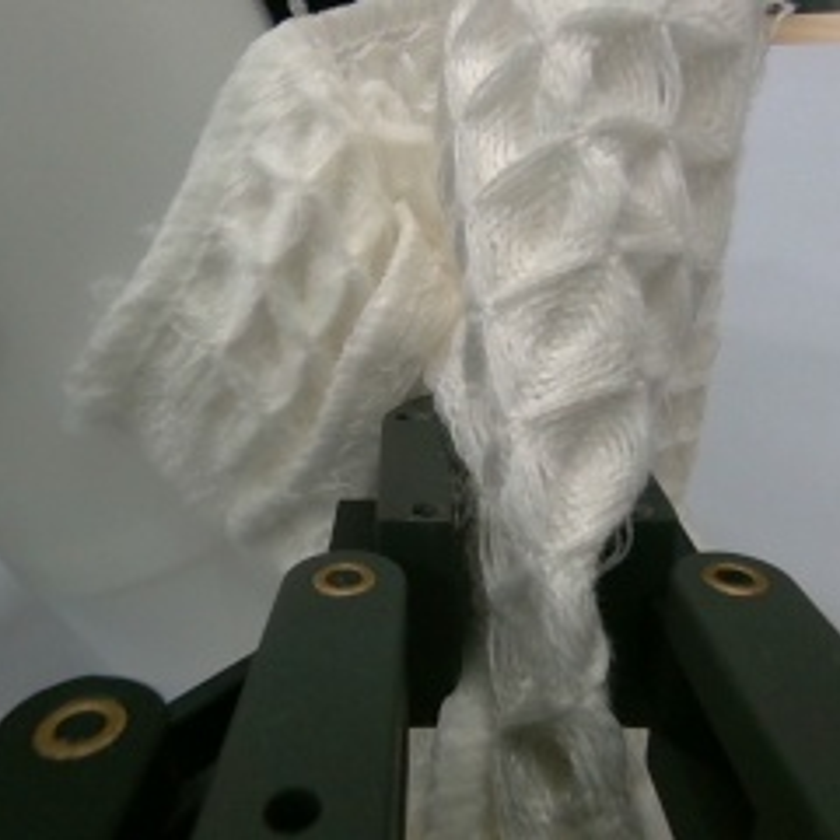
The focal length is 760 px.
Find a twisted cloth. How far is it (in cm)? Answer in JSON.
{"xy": [446, 225], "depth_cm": 9.0}
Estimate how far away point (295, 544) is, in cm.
11.3
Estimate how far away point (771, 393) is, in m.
0.212
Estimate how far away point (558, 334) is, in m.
0.078
